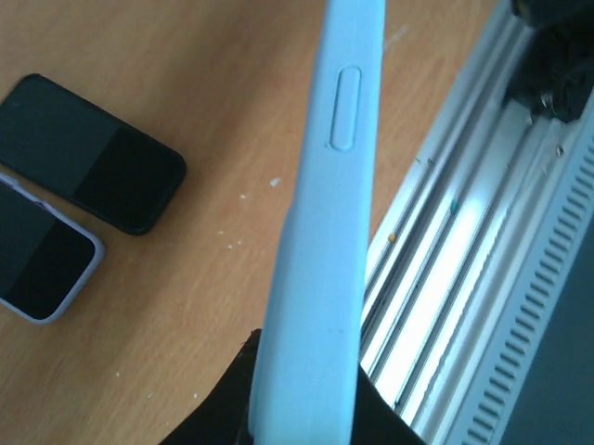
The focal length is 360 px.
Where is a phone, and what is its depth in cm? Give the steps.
Position in the image: (60, 141)
Edges: (60, 196), (108, 113)
Apparent size = √((108 - 60)² + (196 - 113)²) = 96 px
True size ≈ 7.5 cm
Depth = focal length × true size / apparent size = 360 × 7.5 / 96 = 28.1 cm
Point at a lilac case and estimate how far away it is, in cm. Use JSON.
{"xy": [48, 208], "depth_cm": 27.5}
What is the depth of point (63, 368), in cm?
27.1
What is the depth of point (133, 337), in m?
0.279
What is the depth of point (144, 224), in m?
0.282
